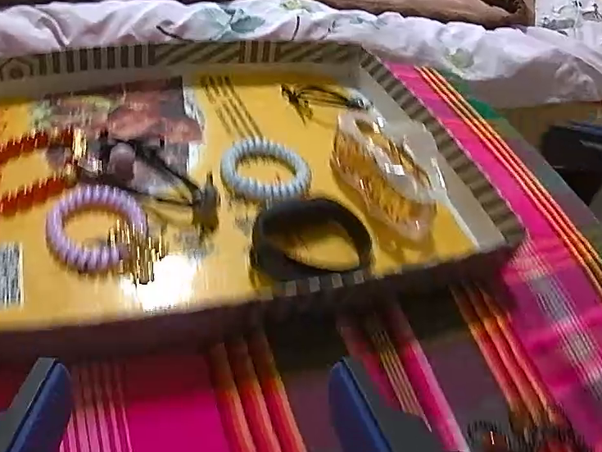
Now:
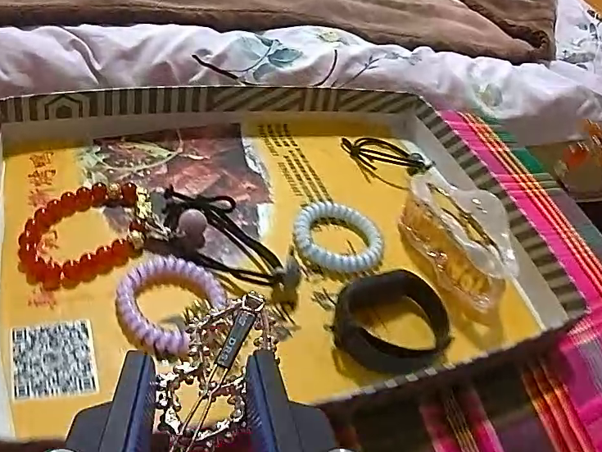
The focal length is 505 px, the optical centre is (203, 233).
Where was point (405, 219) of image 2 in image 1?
[334, 153]
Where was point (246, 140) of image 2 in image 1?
[187, 91]
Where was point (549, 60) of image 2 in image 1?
[527, 25]
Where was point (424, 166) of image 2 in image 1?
[361, 108]
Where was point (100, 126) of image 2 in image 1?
[49, 84]
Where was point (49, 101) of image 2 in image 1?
[2, 63]
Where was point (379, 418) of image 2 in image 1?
[290, 329]
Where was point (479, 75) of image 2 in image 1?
[449, 39]
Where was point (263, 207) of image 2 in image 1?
[194, 147]
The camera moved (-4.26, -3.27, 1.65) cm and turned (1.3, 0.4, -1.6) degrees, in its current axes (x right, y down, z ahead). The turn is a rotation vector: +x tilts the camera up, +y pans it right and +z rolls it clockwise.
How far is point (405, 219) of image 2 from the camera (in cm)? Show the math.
Same point in image 1: (334, 153)
Lens distortion: too large to triangulate
Depth: about 29.8 cm
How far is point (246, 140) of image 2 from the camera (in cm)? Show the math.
Same point in image 1: (187, 91)
Lens distortion: small
Without the rotation = (187, 91) rotated by (-1.3, -0.4, 1.6) degrees = (187, 103)
Disparity in x = 187 - 246 = -59 px
Pixels from centre = 187 - 203 = -16 px
Depth = (focal length * move right - pixels from centre * move ahead) / disparity = (505 * (-4.26) - (-16) * 1.65) / (-59) = (-2151.3 - (-26.4)) / (-59) = -2124.9 / (-59) = 36.0 cm
